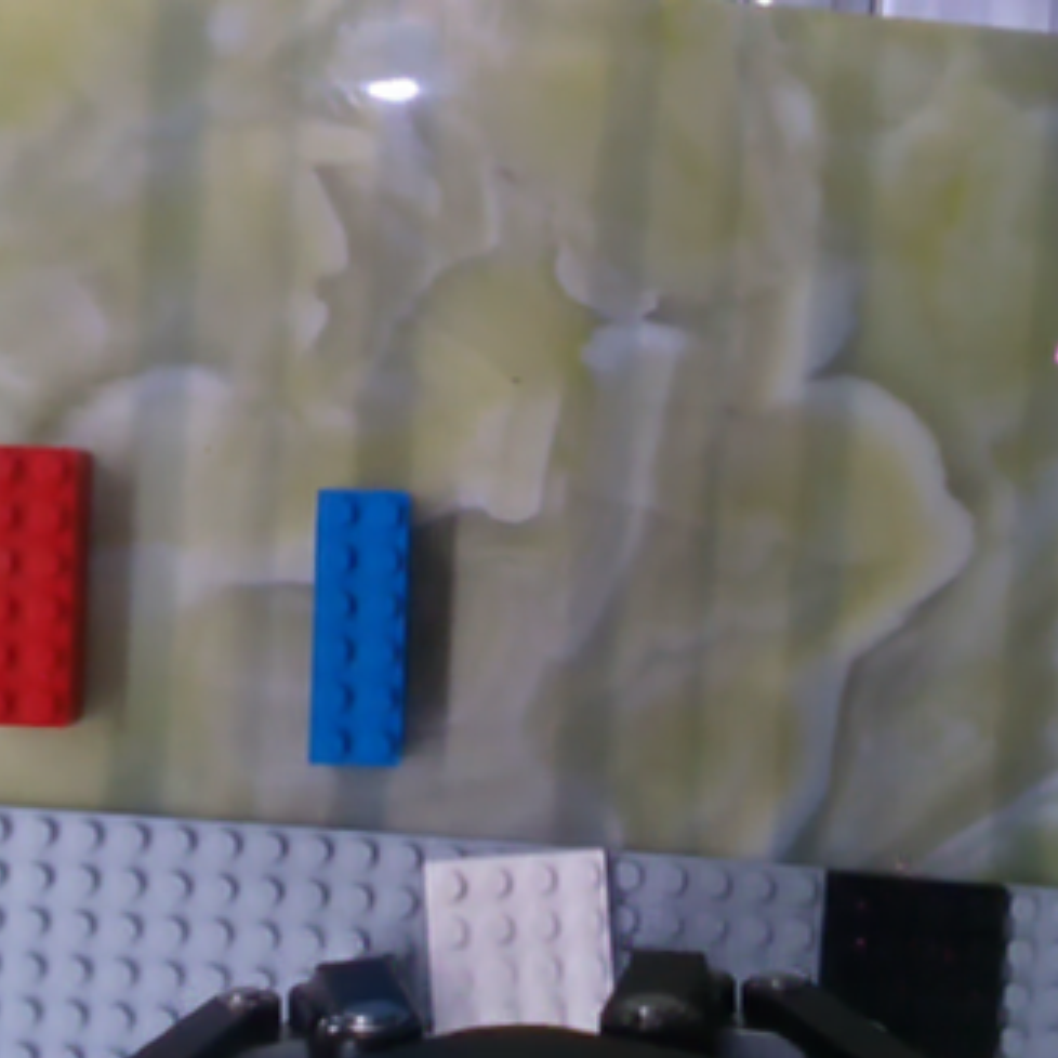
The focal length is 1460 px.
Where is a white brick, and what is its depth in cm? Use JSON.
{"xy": [520, 942], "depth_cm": 24.3}
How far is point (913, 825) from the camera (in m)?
0.267
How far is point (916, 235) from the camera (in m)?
0.264
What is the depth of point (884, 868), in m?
0.267
